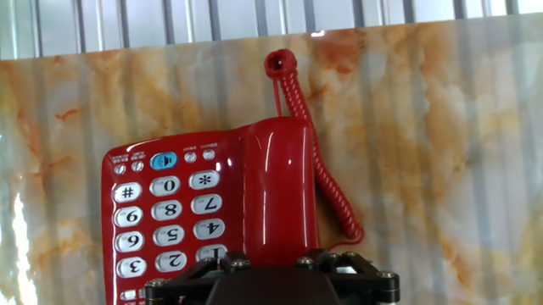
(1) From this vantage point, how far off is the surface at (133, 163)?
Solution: 29.5 centimeters.
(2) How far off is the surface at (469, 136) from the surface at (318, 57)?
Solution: 13.6 centimeters.
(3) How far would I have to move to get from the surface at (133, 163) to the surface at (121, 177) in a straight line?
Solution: 1.4 centimeters.
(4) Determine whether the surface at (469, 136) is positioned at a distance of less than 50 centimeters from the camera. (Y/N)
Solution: Y.
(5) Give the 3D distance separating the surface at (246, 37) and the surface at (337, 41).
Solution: 7.5 centimeters.
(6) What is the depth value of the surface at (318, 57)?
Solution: 31.5 centimeters.
